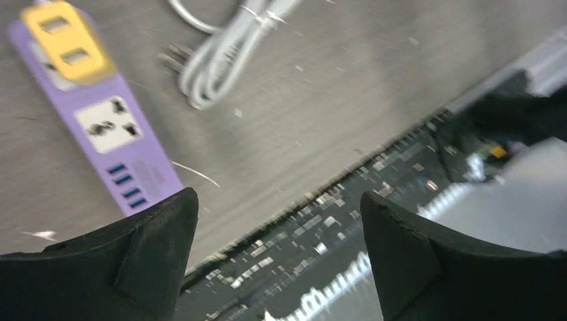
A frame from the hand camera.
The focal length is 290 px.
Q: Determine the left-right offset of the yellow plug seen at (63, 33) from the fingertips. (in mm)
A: Left: 119 mm.
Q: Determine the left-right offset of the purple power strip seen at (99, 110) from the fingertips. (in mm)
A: Left: 132 mm.
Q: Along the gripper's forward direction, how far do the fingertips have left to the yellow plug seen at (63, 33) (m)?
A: 0.074 m.
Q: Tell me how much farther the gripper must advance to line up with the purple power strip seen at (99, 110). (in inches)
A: 3.2 in.
